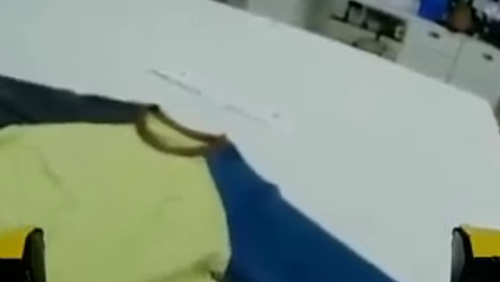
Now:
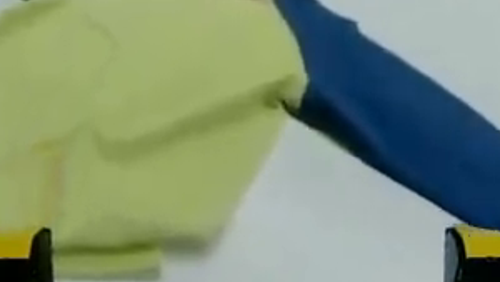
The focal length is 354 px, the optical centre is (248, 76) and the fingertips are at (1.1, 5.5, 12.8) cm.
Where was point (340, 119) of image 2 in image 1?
out of view
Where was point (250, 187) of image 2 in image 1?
out of view
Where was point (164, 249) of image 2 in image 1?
out of view
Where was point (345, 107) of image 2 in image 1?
[265, 279]
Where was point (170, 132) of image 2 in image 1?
out of view
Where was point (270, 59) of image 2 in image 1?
[199, 229]
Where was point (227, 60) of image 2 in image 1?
[163, 228]
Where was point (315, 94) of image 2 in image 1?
[238, 266]
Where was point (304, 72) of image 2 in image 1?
[228, 245]
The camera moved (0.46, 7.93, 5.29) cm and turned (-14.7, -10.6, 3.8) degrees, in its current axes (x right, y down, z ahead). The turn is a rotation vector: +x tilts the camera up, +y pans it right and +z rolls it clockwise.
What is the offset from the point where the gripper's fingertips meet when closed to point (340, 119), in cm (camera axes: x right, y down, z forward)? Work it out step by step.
Same point in image 1: out of view, so can't triangulate
Estimated depth: about 25.0 cm
Right of the camera: about 6.7 cm
Down from the camera: about 3.1 cm
From the fingertips = (right, down, depth) - fingertips = (6.7, 3.1, 25.0) - (1.1, 5.5, 12.8) = (5.6, -2.4, 12.2) cm
Would the fingertips close on that exact spot? no
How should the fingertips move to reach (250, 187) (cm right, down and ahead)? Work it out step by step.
Same point in image 1: out of view, so can't triangulate
Estimated depth: about 21.4 cm
Right of the camera: about 0.2 cm
Down from the camera: about 6.9 cm
From the fingertips = (right, down, depth) - fingertips = (0.2, 6.9, 21.4) - (1.1, 5.5, 12.8) = (-0.9, 1.4, 8.6) cm
Would the fingertips close on that exact spot? no
